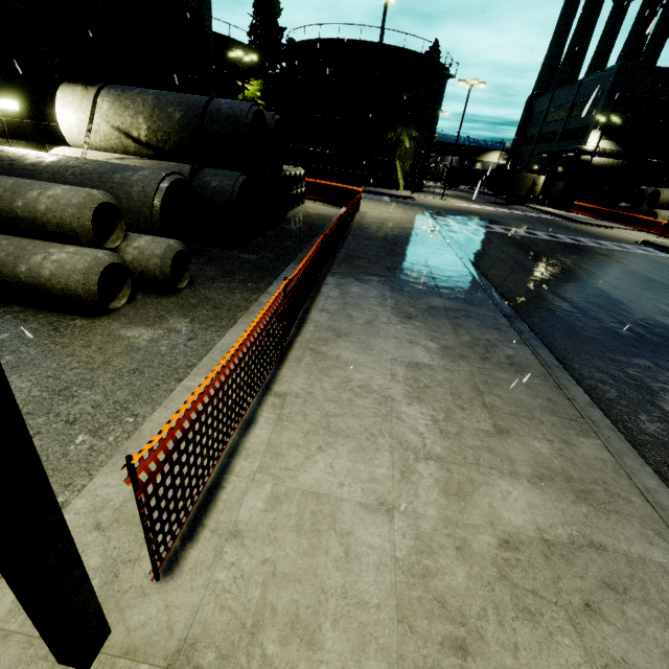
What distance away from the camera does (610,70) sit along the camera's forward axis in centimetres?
3741

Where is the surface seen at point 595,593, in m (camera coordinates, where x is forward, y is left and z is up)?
(2.46, -1.92, -1.90)

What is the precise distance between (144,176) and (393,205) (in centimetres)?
1908

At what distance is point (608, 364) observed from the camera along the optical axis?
637cm

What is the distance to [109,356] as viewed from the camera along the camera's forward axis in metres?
4.47

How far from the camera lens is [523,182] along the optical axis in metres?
41.6

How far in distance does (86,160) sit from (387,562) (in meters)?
9.43

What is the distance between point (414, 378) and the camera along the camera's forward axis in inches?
183

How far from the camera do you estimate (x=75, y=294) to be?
4984 mm

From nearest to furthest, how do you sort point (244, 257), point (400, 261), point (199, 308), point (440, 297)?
1. point (199, 308)
2. point (440, 297)
3. point (244, 257)
4. point (400, 261)

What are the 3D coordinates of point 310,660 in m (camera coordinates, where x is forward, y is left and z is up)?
(1.94, 0.14, -1.89)

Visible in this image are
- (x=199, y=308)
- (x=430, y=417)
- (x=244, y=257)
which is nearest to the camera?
(x=430, y=417)

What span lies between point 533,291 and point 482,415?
7604mm

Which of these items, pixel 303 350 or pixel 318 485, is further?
pixel 303 350

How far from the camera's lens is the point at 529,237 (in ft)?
64.1

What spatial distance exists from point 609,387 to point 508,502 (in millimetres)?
4023

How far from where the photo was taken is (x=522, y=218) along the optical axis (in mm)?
28734

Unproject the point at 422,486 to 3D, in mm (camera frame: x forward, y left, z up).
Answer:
(3092, -816, -1406)

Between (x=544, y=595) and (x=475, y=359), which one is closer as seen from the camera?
(x=544, y=595)

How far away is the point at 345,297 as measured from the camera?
7004 mm

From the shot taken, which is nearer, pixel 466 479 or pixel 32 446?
pixel 32 446

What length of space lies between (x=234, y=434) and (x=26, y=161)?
8.22m

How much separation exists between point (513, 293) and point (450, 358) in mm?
5677
